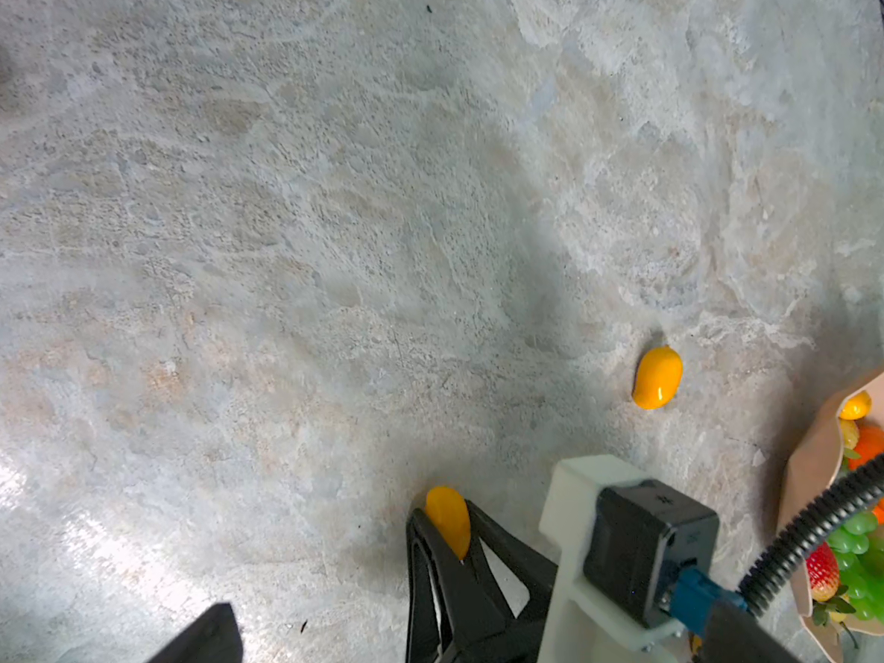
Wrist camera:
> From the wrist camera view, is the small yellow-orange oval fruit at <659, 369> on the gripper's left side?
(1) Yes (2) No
2
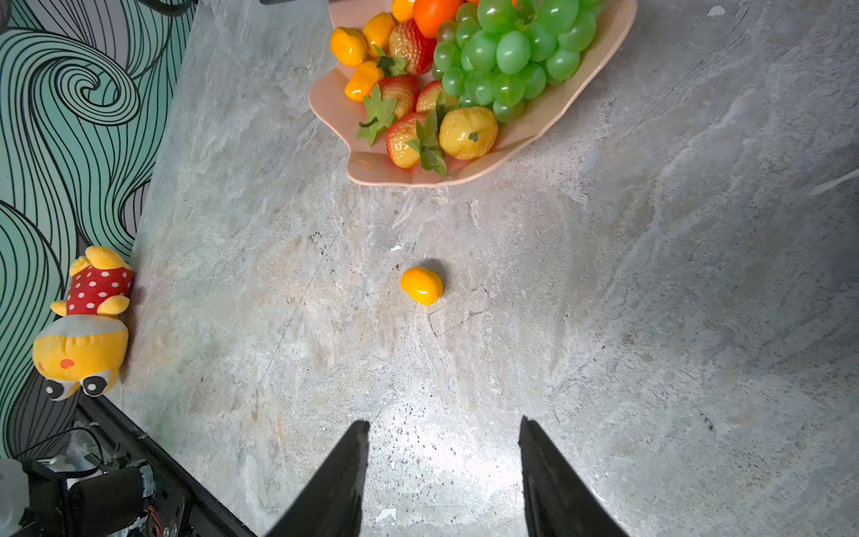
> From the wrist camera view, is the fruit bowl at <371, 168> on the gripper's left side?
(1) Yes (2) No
1
